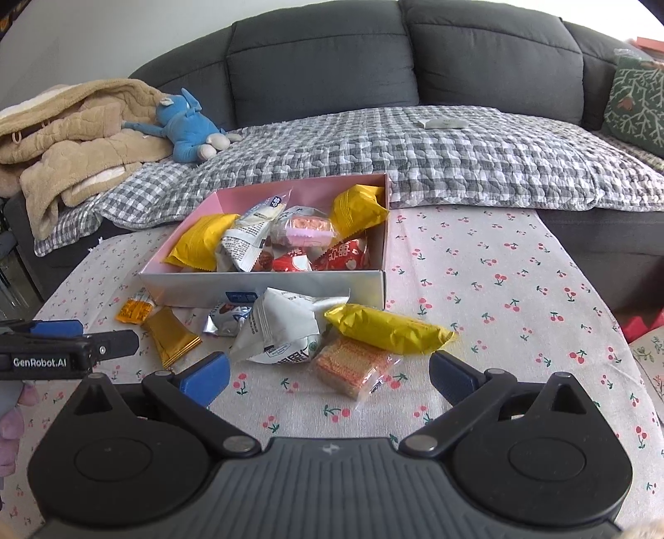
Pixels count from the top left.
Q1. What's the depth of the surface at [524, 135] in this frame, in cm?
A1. Close to 40.6 cm.

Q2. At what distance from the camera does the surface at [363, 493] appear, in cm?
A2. Roughly 4.3 cm.

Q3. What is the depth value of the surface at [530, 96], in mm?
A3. 633 mm, roughly.

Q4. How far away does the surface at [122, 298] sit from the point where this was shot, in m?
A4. The depth is 0.343 m.

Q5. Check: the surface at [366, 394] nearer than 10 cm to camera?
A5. no

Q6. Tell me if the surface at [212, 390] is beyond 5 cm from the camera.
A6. yes

